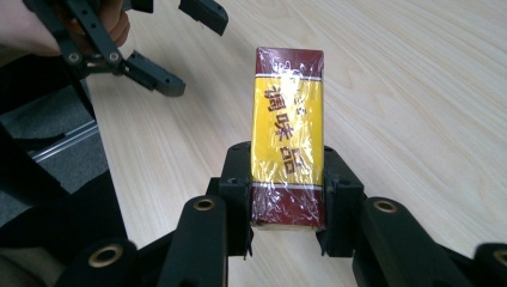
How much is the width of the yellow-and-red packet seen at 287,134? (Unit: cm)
2.3 centimeters
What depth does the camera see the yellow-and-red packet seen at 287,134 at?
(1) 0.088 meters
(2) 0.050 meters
1
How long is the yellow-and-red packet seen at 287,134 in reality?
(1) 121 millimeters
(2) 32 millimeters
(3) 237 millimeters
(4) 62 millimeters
4
